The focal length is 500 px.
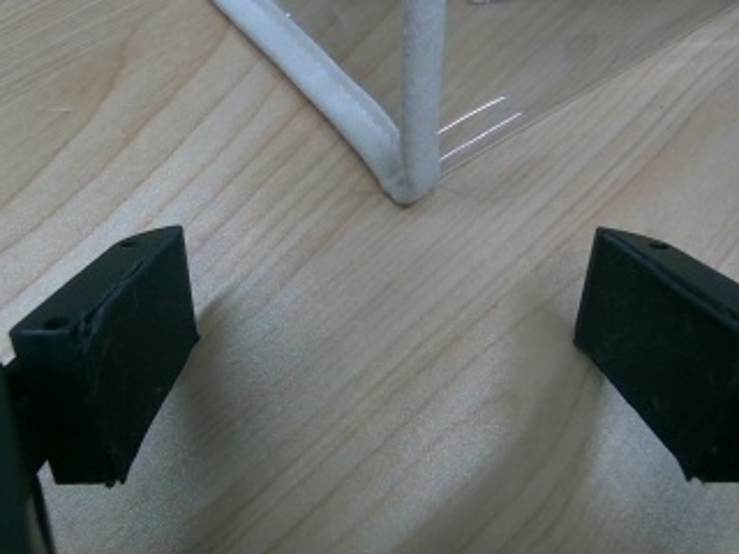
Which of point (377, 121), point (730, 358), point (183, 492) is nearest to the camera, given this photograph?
point (730, 358)

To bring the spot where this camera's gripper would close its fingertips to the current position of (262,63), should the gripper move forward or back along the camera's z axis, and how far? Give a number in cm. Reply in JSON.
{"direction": "forward", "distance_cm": 2.5}

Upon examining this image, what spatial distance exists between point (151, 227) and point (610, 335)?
0.10 meters

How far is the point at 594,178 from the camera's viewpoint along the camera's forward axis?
0.12 m

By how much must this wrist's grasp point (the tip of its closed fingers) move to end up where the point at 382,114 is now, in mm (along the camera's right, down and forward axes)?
(1, -34, 11)

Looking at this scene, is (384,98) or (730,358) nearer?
(730,358)

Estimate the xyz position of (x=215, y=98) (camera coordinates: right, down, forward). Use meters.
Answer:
(-0.039, -0.046, 0.127)

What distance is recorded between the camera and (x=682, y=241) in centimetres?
11.5

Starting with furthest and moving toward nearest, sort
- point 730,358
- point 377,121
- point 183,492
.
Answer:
point 377,121
point 183,492
point 730,358

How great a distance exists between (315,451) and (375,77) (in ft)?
0.31

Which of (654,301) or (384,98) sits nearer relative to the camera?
(654,301)

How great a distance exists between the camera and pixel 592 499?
92 millimetres

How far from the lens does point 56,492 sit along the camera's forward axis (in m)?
0.09

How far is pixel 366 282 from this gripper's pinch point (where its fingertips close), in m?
0.006

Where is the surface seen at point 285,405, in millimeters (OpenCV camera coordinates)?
(-16, 25, 97)

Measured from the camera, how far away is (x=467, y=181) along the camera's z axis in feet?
0.39

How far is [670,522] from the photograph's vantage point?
0.299 ft

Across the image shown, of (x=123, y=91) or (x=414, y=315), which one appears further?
(x=123, y=91)

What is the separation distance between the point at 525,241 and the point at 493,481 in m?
0.05

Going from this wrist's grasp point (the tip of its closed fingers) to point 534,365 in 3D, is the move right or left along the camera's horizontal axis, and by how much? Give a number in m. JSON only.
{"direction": "right", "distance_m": 0.032}

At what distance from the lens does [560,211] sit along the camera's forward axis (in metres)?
0.12

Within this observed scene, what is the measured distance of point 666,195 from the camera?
0.12m

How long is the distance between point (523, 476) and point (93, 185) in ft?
0.37

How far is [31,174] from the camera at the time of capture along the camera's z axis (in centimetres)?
11.6

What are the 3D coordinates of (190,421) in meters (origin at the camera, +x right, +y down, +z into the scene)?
(-0.034, 0.028, 0.095)

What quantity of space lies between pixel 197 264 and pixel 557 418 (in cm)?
8.1

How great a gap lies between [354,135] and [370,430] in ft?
0.22
